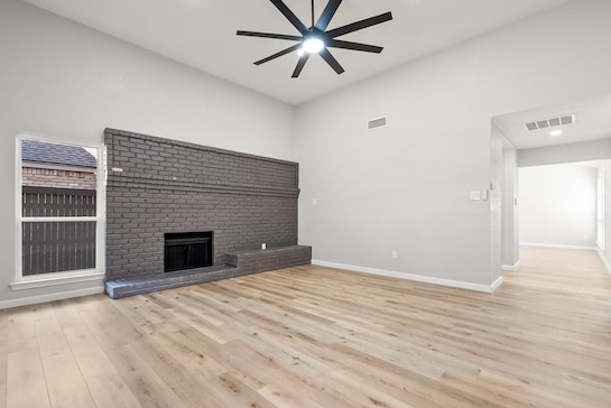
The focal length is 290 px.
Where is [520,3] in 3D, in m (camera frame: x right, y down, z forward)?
(2.57, -2.40, 3.76)

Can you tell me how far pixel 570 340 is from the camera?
2.63 metres

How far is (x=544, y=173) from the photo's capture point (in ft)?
33.5

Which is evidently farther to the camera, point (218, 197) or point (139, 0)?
point (218, 197)

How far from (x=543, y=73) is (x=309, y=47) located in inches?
118

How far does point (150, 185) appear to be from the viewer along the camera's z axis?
4427 mm

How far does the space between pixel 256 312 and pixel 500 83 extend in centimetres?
443

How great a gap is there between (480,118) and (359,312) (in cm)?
331

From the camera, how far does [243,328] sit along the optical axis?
268 cm

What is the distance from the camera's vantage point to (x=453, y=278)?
451cm

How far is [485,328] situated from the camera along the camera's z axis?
2.85 meters

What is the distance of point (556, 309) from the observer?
3477mm

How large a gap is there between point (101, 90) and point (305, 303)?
407cm

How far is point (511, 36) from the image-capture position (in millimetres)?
4148

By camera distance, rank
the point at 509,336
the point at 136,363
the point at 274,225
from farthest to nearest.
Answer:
the point at 274,225, the point at 509,336, the point at 136,363

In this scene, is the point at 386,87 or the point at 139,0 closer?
the point at 139,0

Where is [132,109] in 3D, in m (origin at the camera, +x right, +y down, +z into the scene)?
(-2.63, -1.43, 4.32)

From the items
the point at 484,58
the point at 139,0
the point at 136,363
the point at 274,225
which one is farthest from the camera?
the point at 274,225

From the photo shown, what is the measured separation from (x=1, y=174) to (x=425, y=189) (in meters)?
5.72

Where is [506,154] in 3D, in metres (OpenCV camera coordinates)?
(3.90, -0.96, 5.99)

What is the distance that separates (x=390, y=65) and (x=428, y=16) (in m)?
1.24

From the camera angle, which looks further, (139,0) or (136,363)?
(139,0)

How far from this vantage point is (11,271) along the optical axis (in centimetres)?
320
